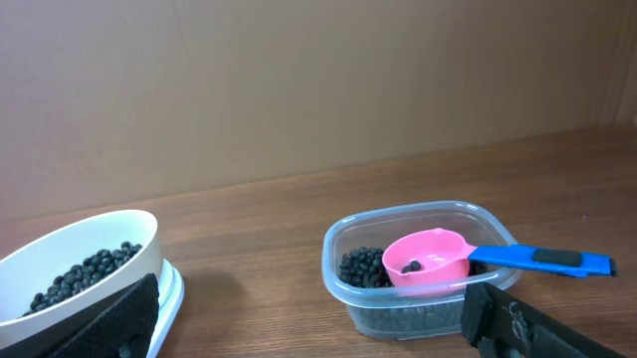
Tell me the gap between the fingertips and the bowl @ [45, 259]. I need it in centimeters. No need to be exact.
40
For the fingertips, which is closer: the scoop or the handle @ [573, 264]?
handle
